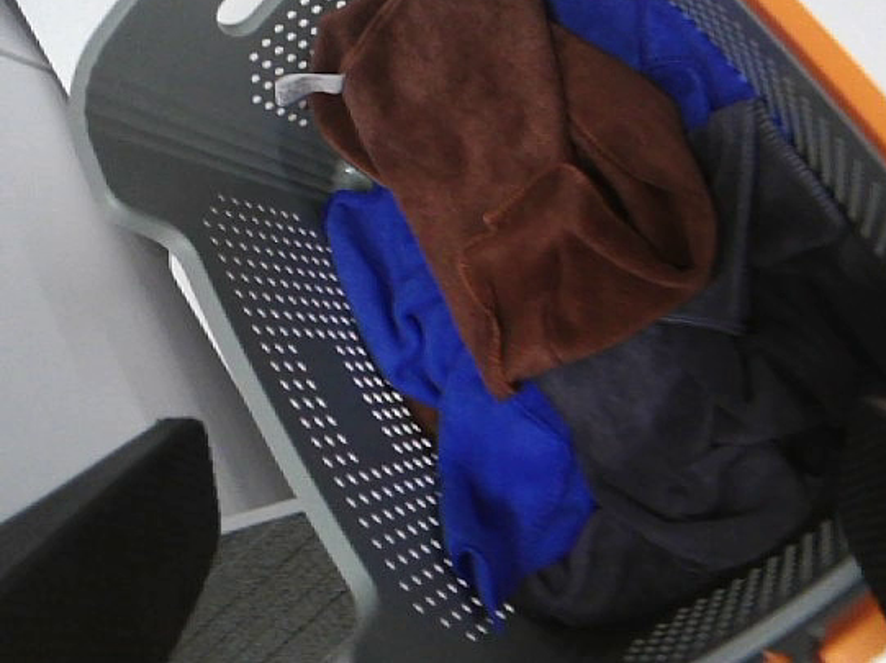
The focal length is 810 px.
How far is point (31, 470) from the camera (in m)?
0.43
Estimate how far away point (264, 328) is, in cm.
39.2
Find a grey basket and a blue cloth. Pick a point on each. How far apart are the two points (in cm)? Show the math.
Grey basket: at (213, 171), depth: about 44.5 cm
Blue cloth: at (634, 23), depth: about 41.5 cm
Difference across the image: about 23.8 cm
Depth difference = 44.5 - 41.5 = 3.0 cm
Straight-line distance = sqrt(difference across the image^2 + depth difference^2) = sqrt(23.8^2 + 3.0^2) = 24.0 cm
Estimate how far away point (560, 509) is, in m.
0.40
